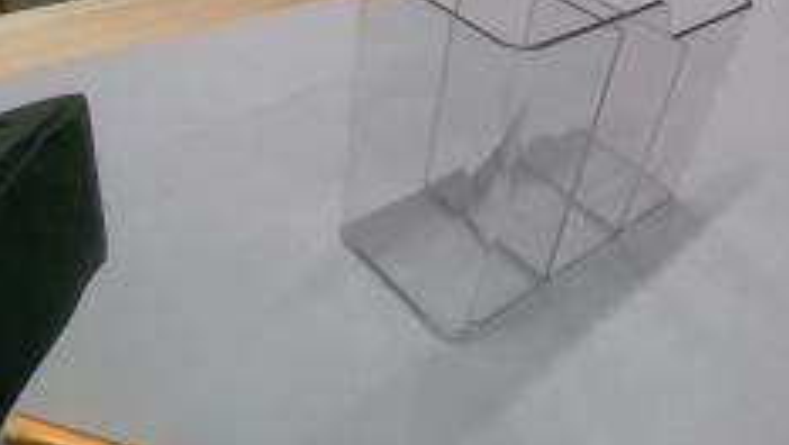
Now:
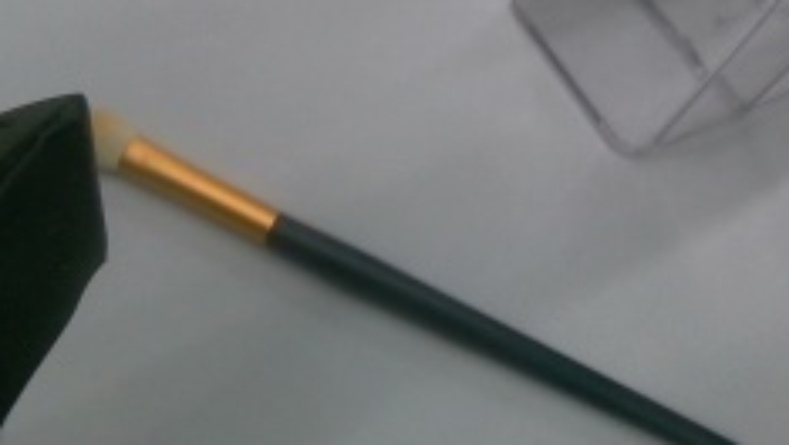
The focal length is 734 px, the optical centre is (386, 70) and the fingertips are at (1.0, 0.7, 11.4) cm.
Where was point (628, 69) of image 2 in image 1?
[442, 268]
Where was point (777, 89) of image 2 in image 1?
[567, 259]
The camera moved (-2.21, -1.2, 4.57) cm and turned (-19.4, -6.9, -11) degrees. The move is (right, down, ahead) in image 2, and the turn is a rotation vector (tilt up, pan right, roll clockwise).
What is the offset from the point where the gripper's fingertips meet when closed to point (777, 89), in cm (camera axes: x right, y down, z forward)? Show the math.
Match in image 1: (567, 259)
Lens distortion: small
Without the rotation = (567, 259) rotated by (19.4, 6.9, 11) degrees = (640, 49)
Shift in x = 640 − 777 = -137 px
Pixels from centre = 640 − 386 = 254 px
Depth = (focal length × move right − pixels from centre × move ahead) ÷ shift = (734 × (-2.21) − 254 × 4.57) ÷ (-137) = (-1622.14 − 1160.78) ÷ (-137) = -2782.92 ÷ (-137) = 20.3 cm
Right of the camera = (x − centre x) × depth ÷ focal length = (777 − 386) × 20.3 ÷ 734 = 10.8 cm
Down from the camera = (y − centre y) × depth ÷ focal length = (89 − 70) × 20.3 ÷ 734 = 0.5 cm
Offset = (right, down, depth) − fingertips = (10.8, 0.5, 20.3) − (1.0, 0.7, 11.4) = (9.8, -0.2, 8.9) cm
Between the fingers? no
